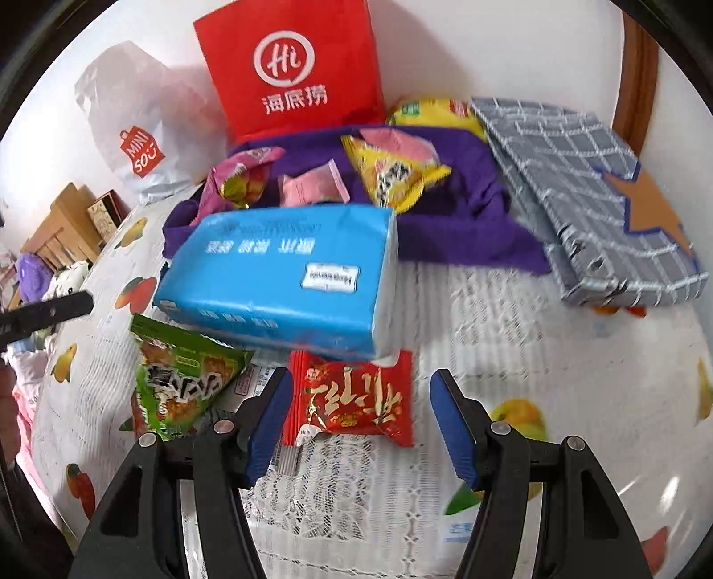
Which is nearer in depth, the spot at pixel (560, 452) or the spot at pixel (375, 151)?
The nearer to the camera, of the spot at pixel (560, 452) and the spot at pixel (375, 151), is the spot at pixel (560, 452).
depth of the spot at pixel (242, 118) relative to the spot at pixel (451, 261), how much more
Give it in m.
Seen from the camera, the spot at pixel (242, 118) lies further off than the spot at pixel (451, 261) by about 0.111 m.
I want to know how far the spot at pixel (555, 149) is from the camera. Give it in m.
The spot at pixel (555, 149) sits 0.251 m from the camera.
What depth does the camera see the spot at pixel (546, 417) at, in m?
From where the picture was taken, the spot at pixel (546, 417) is about 0.128 m away.
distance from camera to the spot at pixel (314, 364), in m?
The range from the camera to the spot at pixel (314, 364) is 0.147 m.
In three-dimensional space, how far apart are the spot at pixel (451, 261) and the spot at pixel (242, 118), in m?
The direct distance between the spot at pixel (451, 261) and the spot at pixel (242, 118) works out to 0.362 m.
